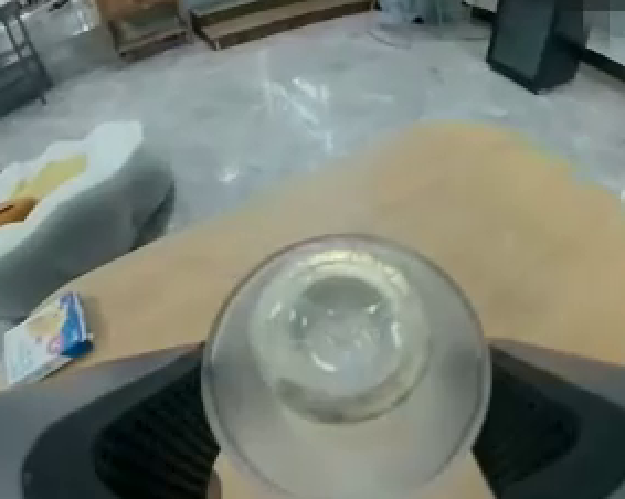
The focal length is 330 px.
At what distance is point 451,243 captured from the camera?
44.4 centimetres

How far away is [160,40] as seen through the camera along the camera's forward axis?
225.3cm

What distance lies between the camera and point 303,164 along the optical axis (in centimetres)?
130.2

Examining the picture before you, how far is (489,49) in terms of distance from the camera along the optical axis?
1.555 meters

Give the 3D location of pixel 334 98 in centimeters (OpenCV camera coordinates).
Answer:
(10.7, -77.0, 157.6)

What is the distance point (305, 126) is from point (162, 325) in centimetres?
123.1

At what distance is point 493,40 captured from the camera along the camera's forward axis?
149.6cm

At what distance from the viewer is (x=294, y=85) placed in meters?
1.696

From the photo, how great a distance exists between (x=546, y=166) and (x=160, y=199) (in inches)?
45.22

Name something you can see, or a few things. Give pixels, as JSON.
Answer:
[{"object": "container", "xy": [345, 358]}]

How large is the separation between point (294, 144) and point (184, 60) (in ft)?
4.703

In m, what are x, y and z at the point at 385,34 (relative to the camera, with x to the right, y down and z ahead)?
(0.523, -1.557, 2.049)

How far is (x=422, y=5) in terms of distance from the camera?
6.626 feet

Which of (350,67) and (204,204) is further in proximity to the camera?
(350,67)

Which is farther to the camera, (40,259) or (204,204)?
(204,204)

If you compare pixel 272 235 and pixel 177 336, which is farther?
pixel 272 235

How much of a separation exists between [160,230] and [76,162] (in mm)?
404

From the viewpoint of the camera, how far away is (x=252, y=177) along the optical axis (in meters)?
1.289
